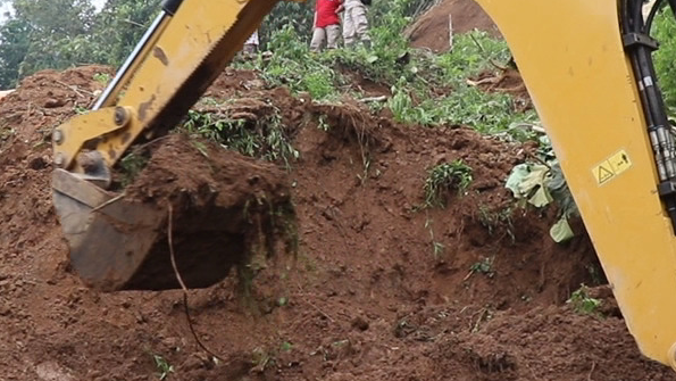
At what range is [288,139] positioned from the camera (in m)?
6.93

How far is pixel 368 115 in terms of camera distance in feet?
23.7

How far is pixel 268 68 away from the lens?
29.0 ft

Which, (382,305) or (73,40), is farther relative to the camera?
(73,40)

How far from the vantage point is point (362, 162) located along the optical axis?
7052mm

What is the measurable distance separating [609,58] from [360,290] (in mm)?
3548

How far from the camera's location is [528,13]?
10.4ft

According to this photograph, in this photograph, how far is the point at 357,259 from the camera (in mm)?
6508

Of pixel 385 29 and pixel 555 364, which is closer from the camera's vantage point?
pixel 555 364

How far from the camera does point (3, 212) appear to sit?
8118 millimetres

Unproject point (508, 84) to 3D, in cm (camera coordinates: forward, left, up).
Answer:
(953, -151, 94)

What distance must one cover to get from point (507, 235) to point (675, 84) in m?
1.58

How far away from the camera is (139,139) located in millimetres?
4650

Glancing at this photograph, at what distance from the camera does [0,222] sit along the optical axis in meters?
8.04

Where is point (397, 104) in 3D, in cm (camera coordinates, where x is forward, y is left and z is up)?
(772, -43, 62)

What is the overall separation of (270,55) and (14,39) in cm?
2608

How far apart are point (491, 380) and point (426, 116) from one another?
3743 mm

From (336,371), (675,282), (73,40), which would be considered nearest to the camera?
(675,282)

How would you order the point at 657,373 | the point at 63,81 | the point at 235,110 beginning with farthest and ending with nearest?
the point at 63,81
the point at 235,110
the point at 657,373

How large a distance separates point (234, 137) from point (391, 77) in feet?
12.5

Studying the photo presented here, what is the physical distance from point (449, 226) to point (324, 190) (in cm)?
85

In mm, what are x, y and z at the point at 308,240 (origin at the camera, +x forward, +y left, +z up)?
(6347, 175, -293)

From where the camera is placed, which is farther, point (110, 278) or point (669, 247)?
point (110, 278)
